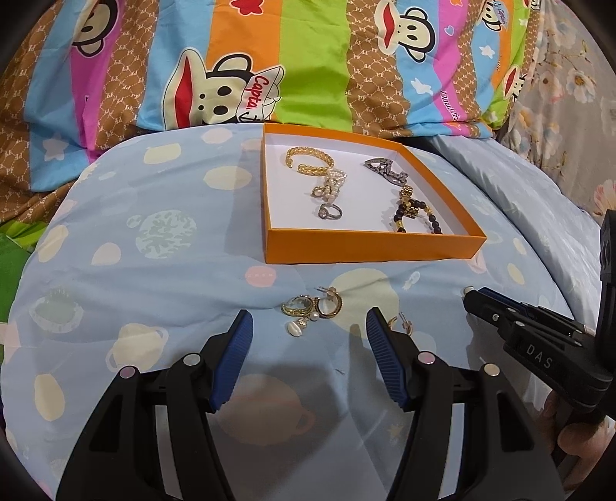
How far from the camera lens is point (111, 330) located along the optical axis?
10.2 centimetres

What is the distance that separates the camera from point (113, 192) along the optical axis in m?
0.179

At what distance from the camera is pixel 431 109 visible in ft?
1.448

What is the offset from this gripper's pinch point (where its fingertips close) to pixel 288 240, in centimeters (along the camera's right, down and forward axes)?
(-1.1, -4.1, 1.2)

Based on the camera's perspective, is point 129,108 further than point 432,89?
No

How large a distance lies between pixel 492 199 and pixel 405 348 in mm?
418

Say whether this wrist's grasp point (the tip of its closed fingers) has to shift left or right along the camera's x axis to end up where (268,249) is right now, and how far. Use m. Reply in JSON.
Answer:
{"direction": "left", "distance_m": 0.024}

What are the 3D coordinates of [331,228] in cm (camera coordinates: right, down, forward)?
(2.0, -1.9, 19.6)

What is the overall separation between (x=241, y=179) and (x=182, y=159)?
0.289ft

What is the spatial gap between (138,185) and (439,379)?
275 millimetres

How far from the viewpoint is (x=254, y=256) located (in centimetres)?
16.1

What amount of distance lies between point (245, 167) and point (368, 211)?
0.448 ft

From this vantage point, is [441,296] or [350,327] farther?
[441,296]

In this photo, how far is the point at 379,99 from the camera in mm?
410

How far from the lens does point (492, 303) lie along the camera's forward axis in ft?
0.439

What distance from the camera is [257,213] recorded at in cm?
19.2

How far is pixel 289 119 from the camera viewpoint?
1.228ft

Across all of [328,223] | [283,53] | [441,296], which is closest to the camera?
[441,296]

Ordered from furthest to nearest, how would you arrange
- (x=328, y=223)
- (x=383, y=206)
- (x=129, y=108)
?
(x=129, y=108)
(x=383, y=206)
(x=328, y=223)

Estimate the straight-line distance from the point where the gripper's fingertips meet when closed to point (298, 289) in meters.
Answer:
0.021

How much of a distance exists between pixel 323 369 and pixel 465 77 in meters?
0.860

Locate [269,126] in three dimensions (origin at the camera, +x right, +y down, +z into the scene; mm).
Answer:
(-49, -158, 271)

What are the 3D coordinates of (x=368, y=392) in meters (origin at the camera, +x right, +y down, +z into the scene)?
(0.034, 0.079, 0.112)

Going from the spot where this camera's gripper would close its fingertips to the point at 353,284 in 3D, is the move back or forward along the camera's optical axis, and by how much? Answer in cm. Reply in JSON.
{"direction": "forward", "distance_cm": 2.7}

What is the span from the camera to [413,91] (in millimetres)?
417

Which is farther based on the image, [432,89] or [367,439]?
[432,89]

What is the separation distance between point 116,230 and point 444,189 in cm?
33.9
